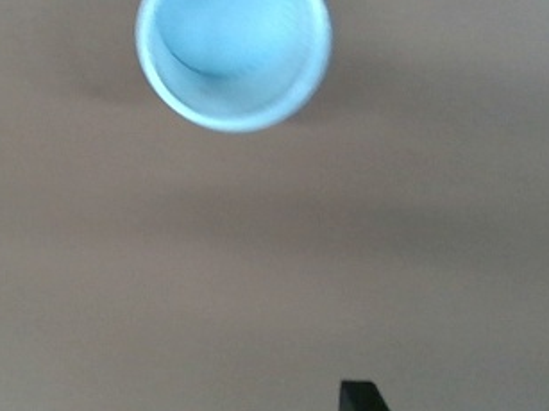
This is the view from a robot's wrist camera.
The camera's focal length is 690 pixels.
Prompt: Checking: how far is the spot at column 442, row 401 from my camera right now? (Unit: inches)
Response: 21.8

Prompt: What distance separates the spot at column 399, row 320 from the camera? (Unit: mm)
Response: 521

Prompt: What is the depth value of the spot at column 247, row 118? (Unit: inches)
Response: 13.5

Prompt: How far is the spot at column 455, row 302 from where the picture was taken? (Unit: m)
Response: 0.521

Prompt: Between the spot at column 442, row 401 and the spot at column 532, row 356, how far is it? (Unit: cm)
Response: 7.3

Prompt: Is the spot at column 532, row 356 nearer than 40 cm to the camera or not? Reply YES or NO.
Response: NO

